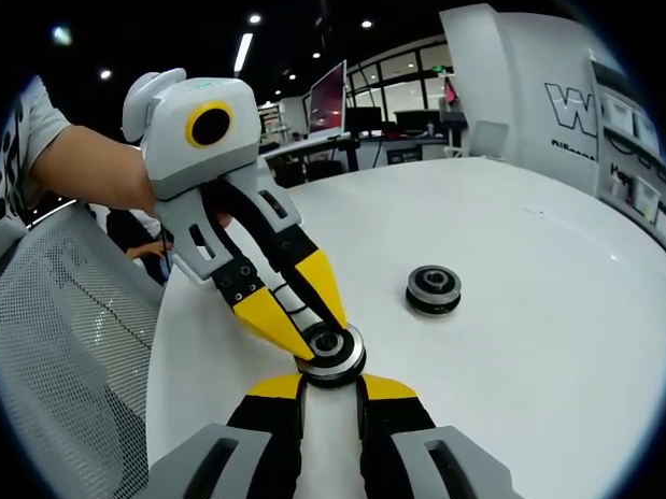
In camera coordinates, the wheel seen at (331,354) has a depth of 4.5 inches.
Looking through the camera, pixel (221,337) is about 6.2 inches away.
The direct distance between pixel (296,153) and the wheel seen at (331,354) works out to 23.1 inches.
Straight-line distance, pixel (313,258) to pixel (338,245): 5.1 inches.
Ranking pixel (296,153) and pixel (309,342) by depth, the farther comes out as pixel (296,153).
The camera sees pixel (338,245) at a depth of 10.2 inches.
